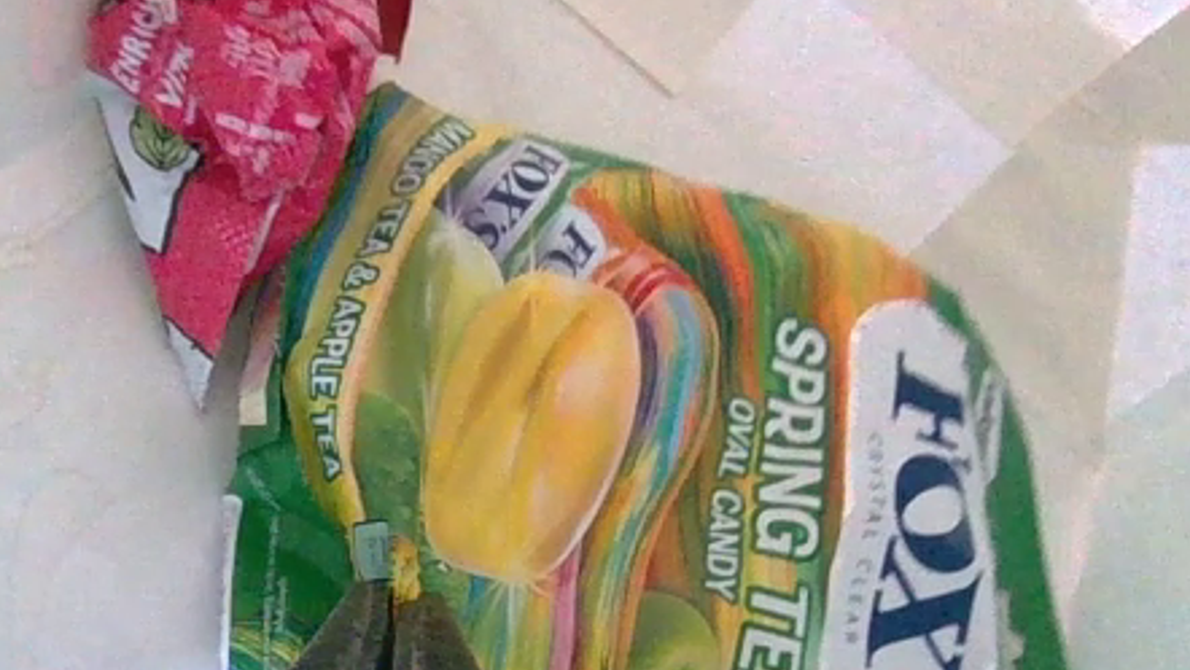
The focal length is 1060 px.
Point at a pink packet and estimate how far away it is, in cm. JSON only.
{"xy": [232, 98], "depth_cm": 17.8}
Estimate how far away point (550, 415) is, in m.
0.164
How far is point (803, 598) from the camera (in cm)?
16.5
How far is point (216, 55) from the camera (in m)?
0.182
